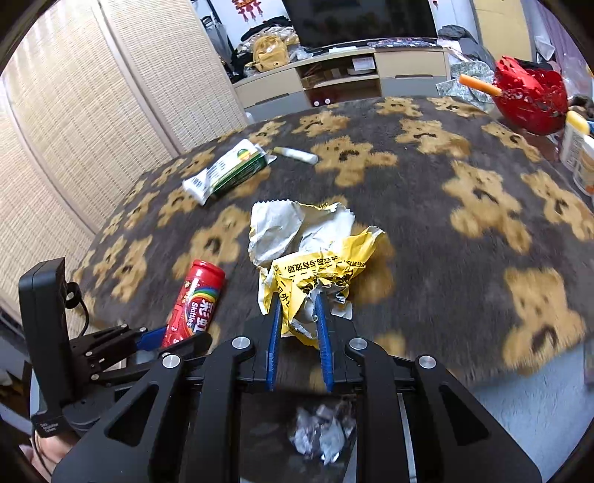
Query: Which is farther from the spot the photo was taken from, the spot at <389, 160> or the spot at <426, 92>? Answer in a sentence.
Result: The spot at <426, 92> is further.
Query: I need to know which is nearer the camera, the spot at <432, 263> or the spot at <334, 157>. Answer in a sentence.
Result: I'd say the spot at <432, 263>.
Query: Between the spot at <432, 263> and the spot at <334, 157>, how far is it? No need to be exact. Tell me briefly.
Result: 20 cm
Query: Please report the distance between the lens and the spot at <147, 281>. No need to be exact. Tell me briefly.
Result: Around 27 cm.
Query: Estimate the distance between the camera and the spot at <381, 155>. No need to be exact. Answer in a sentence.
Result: That's 27 cm.
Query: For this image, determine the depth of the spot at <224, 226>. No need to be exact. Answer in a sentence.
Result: Its depth is about 28 cm.
